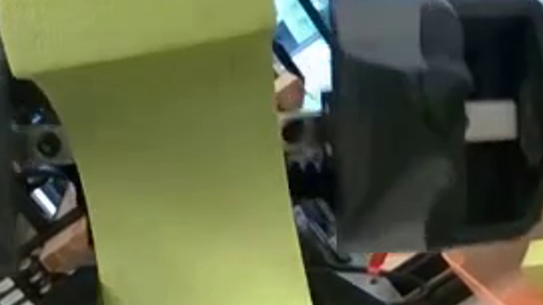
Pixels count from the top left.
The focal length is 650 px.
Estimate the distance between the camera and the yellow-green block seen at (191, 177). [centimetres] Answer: Relative to the camera, the yellow-green block seen at (191, 177) sits at a depth of 9.9 cm.
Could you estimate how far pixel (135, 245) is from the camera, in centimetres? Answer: The image puts pixel (135, 245) at a depth of 9.9 cm.
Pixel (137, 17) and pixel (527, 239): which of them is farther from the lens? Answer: Between pixel (137, 17) and pixel (527, 239), the one lying at greater depth is pixel (527, 239).
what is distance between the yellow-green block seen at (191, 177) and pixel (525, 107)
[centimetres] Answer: The yellow-green block seen at (191, 177) and pixel (525, 107) are 10.1 cm apart.
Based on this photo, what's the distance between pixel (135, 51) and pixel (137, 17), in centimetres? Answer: The 3D distance between pixel (135, 51) and pixel (137, 17) comes to 0.5 cm.
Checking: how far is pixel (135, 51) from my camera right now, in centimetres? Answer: The distance between the lens and pixel (135, 51) is 8.9 cm.
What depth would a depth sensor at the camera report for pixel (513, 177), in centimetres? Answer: Along the camera's viewing axis, pixel (513, 177) is 17.3 cm out.
